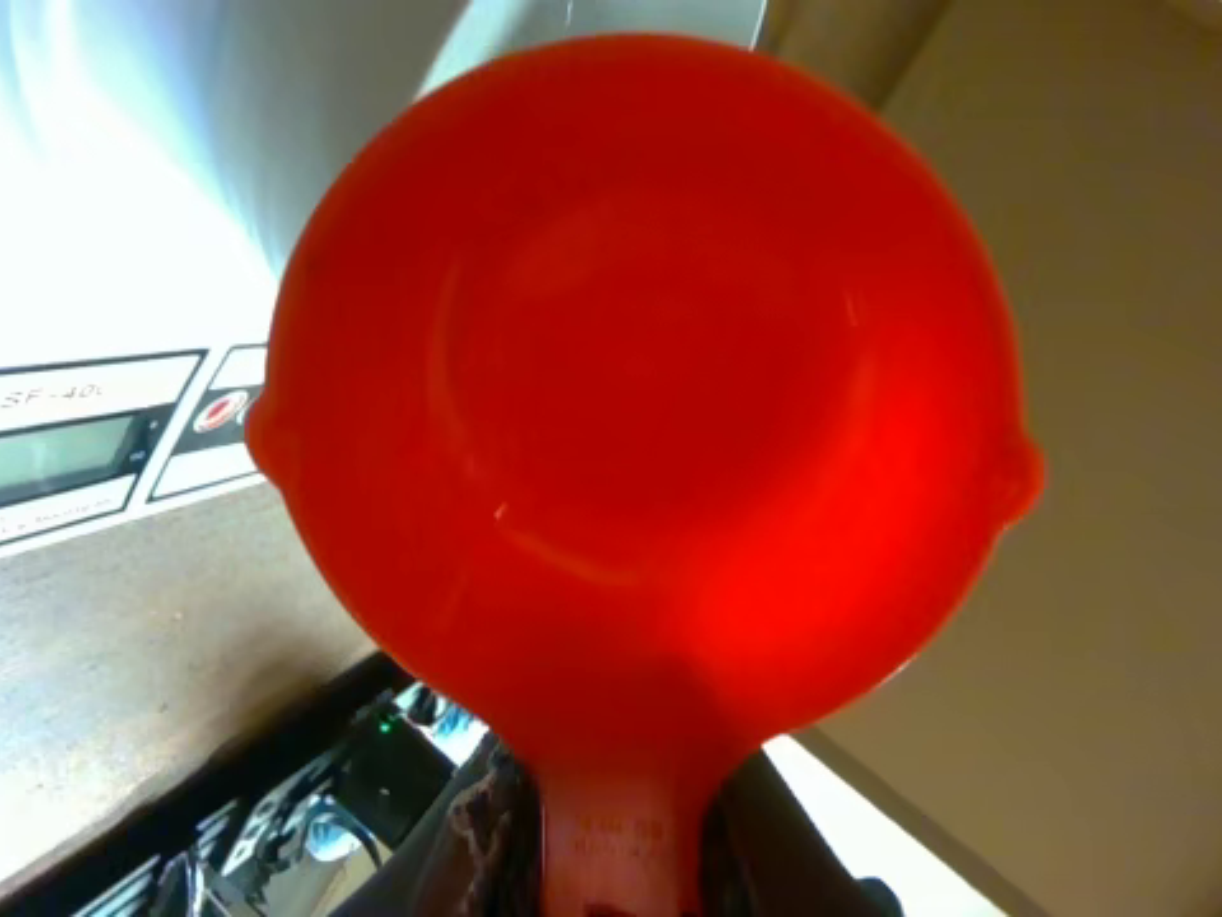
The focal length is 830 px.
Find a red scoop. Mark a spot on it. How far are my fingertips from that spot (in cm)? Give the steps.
Where the fingertips would meet: at (629, 753), depth ≈ 9.5 cm
Red scoop: at (645, 454), depth ≈ 8.9 cm
Ahead = object depth − fingertip depth = 8.9 − 9.5 = -0.6 cm
Right of the fingertips ≈ 0.2 cm
Down from the fingertips ≈ -3.4 cm
Total distance = √(ahead² + right² + down²) = √((-0.6)² + 0.2² + (-3.4)²) = 3.5 cm
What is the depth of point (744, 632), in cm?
8.7
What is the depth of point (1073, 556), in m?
0.850
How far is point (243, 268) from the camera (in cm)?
18.3
